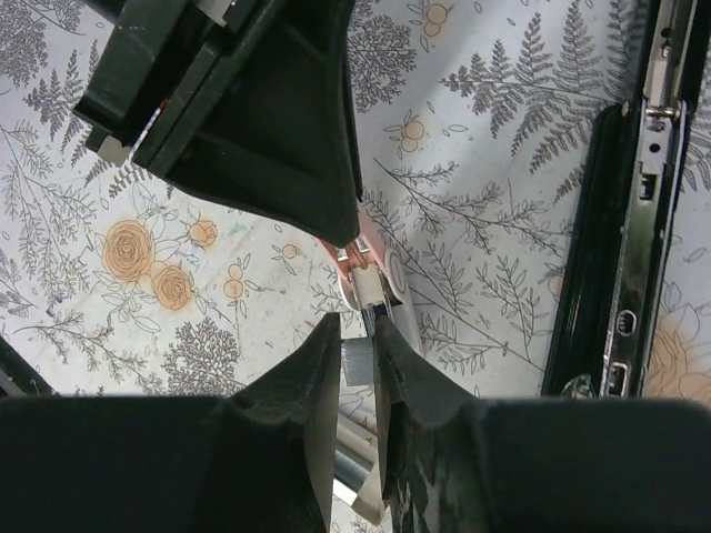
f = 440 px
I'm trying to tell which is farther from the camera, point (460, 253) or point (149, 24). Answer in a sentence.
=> Point (460, 253) is further.
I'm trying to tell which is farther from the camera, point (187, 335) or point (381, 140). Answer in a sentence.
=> Point (187, 335) is further.
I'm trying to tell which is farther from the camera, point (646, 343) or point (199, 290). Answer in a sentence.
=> Point (199, 290) is further.
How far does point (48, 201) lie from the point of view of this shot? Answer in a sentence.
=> It's about 29.4 centimetres away.
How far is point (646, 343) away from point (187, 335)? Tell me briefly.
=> Straight line: 23.9 centimetres.
